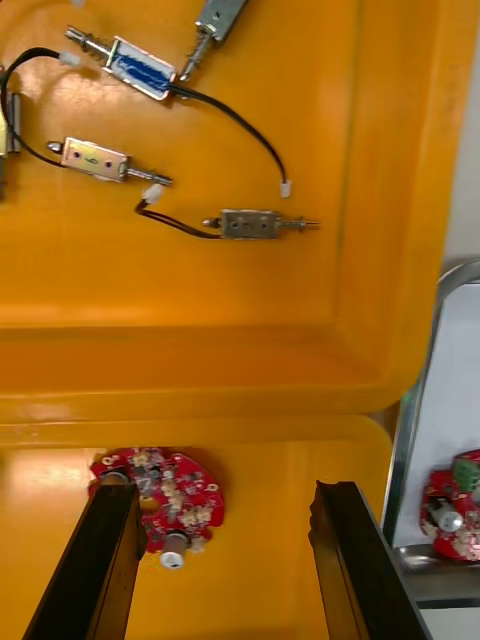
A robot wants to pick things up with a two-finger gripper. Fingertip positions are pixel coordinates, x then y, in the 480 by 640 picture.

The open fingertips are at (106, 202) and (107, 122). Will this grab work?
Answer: Yes

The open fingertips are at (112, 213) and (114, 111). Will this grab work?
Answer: Yes

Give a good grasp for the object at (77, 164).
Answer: [[115, 202], [128, 131]]

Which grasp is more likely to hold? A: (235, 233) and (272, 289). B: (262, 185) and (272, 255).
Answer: B

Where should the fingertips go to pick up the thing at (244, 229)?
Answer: [[266, 254], [268, 189]]

